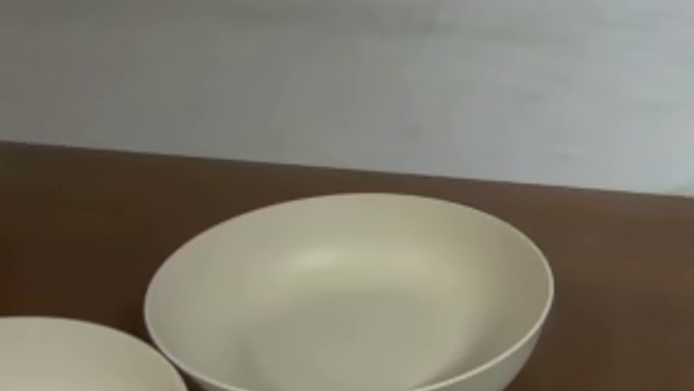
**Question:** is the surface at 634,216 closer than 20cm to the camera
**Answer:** No.

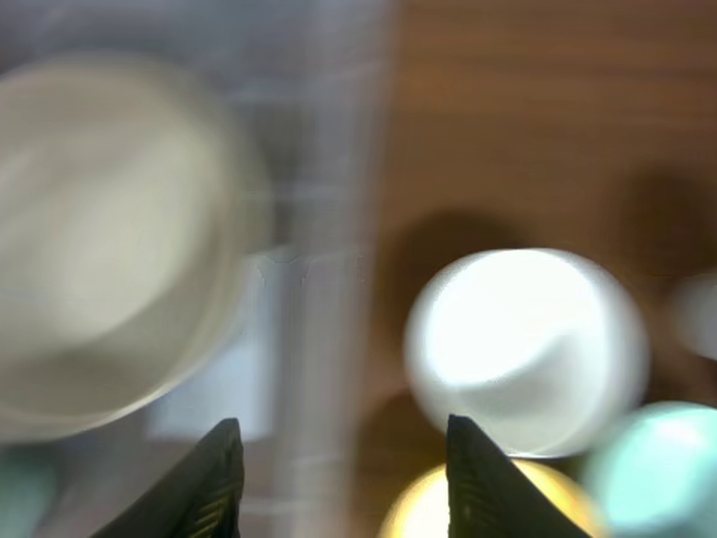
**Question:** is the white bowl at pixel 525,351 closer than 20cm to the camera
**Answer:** No.

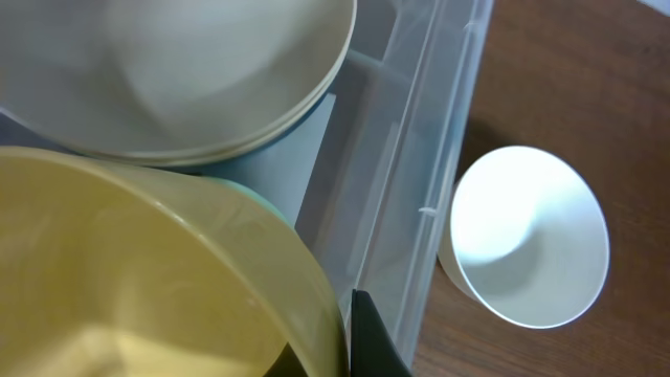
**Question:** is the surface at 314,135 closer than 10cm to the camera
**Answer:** No.

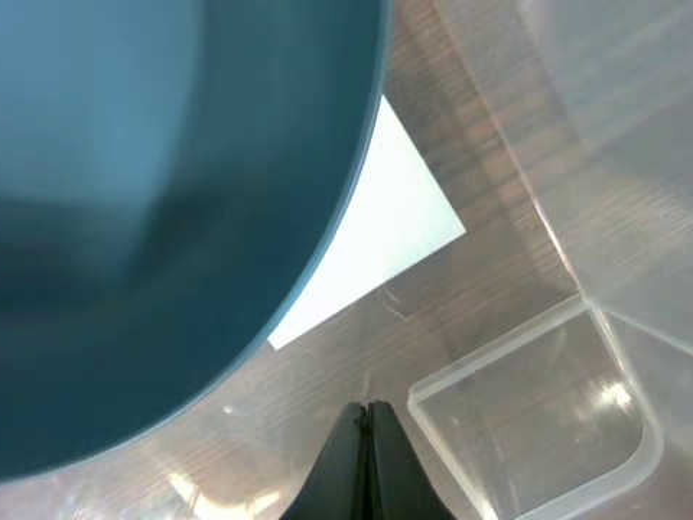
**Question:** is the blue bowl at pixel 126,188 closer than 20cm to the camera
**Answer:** Yes.

